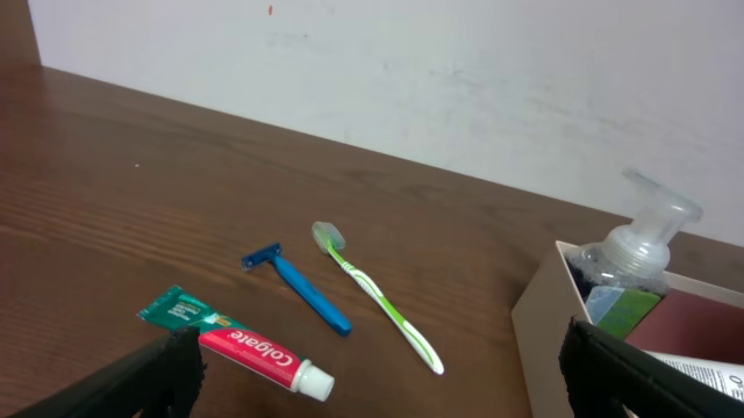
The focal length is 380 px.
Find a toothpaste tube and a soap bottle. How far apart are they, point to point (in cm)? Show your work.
Toothpaste tube: at (177, 311), depth ≈ 27.3 cm
Soap bottle: at (623, 261), depth ≈ 27.8 cm
Gap in the image plane ≈ 33.0 cm
Depth gap = 27.8 - 27.3 = 0.5 cm
Distance = √(gap in the image plane² + depth gap²) = √(33.0² + 0.5²) = 33.0 cm
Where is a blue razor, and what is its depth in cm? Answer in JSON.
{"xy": [270, 254], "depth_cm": 34.6}
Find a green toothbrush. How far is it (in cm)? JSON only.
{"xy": [327, 236], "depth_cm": 38.4}
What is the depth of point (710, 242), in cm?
63.8
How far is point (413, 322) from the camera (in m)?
0.333
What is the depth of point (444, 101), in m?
0.575
